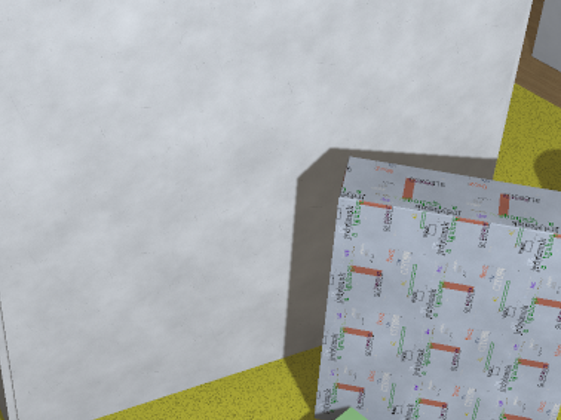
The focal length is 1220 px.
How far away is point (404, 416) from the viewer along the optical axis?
44.89 inches

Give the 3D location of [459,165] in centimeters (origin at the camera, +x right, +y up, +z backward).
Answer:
(16.8, 4.2, -114.3)

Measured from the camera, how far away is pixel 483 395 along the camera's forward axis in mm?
1099

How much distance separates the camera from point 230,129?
0.988 meters

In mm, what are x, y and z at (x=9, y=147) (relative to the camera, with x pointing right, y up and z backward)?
(-199, 46, -904)

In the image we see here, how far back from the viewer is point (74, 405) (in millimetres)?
1132

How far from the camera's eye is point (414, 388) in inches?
43.72

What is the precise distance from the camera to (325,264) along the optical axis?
3.788 feet

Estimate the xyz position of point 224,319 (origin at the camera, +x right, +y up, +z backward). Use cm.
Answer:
(-5.2, -10.2, -114.3)

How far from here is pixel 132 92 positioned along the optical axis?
92.0 centimetres

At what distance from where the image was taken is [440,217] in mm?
967

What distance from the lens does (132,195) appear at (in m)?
0.989
